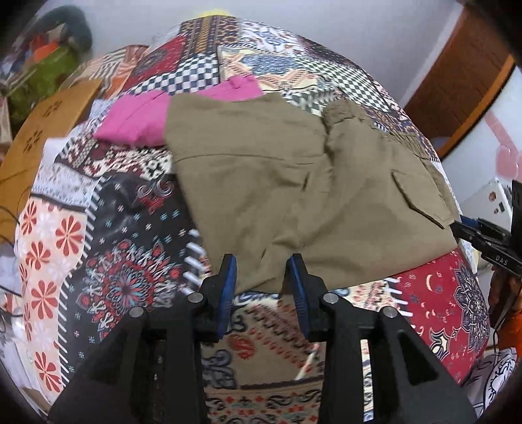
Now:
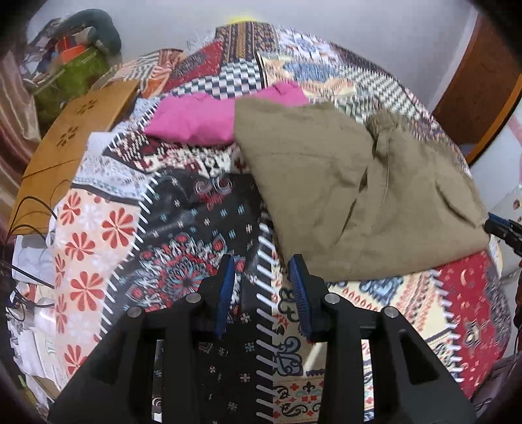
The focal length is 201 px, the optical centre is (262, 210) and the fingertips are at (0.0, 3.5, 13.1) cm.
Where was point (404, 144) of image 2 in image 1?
[357, 138]
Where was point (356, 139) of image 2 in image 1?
[302, 134]
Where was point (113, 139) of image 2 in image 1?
[65, 145]
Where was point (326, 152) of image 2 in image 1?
[261, 150]
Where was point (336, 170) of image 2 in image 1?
[271, 170]
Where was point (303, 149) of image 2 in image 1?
[237, 148]
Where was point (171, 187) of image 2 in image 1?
[114, 192]
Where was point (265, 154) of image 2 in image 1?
[192, 155]
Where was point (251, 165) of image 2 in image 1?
[178, 168]
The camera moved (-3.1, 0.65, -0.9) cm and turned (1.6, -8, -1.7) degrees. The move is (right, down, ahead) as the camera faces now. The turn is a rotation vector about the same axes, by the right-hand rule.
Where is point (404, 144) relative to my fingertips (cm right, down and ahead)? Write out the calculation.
Match in image 1: (357, 138)
Lens distortion: too large to triangulate
Depth by eye ≈ 15.5 cm
Right of the camera ≈ 14.1 cm
Down from the camera ≈ -6.5 cm
Offset = (right, down, depth) − fingertips = (14.1, -6.5, 15.5) − (0.0, 3.5, 13.1) = (14.1, -10.0, 2.4) cm
Would the fingertips close on that exact spot? no
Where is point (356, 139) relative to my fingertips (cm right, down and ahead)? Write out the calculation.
Match in image 1: (302, 134)
Lens distortion: too large to triangulate
Depth by eye ≈ 17.6 cm
Right of the camera ≈ 9.4 cm
Down from the camera ≈ -7.0 cm
Offset = (right, down, depth) − fingertips = (9.4, -7.0, 17.6) − (0.0, 3.5, 13.1) = (9.4, -10.5, 4.5) cm
Would the fingertips close on that exact spot? no
